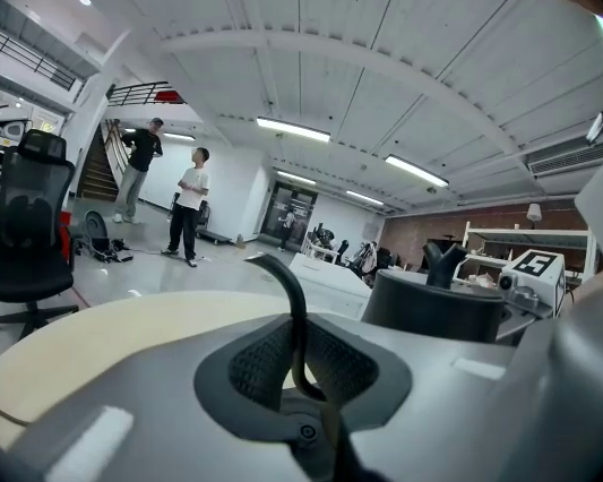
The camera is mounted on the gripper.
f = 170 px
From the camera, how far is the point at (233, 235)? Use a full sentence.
The point at (233, 235) appears at a camera distance of 4.54 m.
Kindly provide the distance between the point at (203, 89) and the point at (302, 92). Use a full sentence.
The segment joining the point at (203, 89) and the point at (302, 92) has a length of 1.96 m.
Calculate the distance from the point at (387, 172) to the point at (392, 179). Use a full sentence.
The point at (387, 172) and the point at (392, 179) sit about 0.37 m from each other.
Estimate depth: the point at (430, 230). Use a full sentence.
Along the camera's viewing axis, the point at (430, 230) is 4.13 m out.
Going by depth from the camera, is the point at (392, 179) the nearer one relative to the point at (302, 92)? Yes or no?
no
